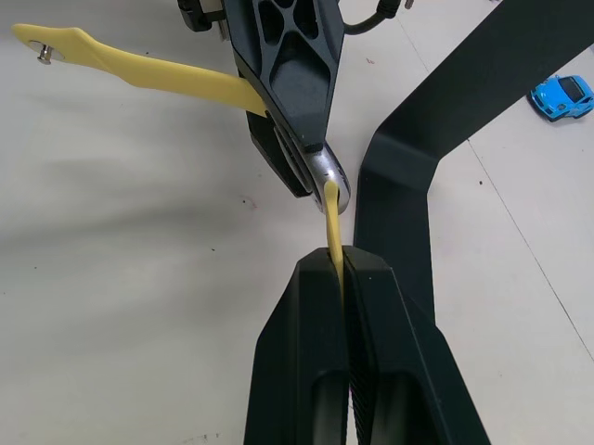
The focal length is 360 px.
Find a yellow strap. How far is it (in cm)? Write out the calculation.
Location: (143, 71)
Edges: (12, 28), (264, 105)
Apparent span = sqrt((264 - 12)^2 + (105 - 28)^2) = 264 px
Real span ≈ 8.1 cm
Depth = focal length * real span / apparent span = 360 * 8.1 / 264 = 11.0 cm
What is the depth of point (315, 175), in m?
0.10
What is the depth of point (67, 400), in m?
0.13
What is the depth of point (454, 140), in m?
0.23
